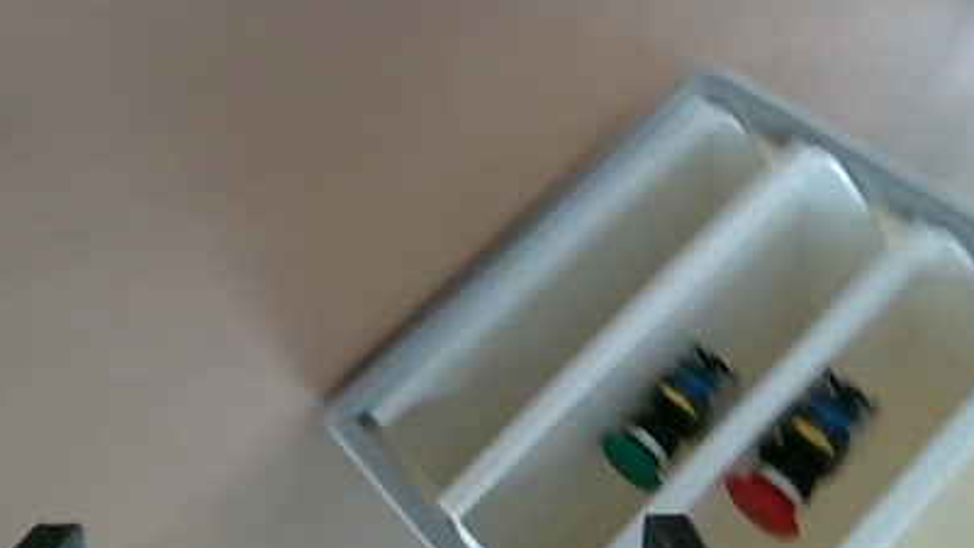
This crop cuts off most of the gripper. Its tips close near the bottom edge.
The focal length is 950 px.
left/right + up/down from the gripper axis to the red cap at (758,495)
16.7 cm to the right / 11.1 cm down
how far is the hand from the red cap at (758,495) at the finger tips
34.0 cm
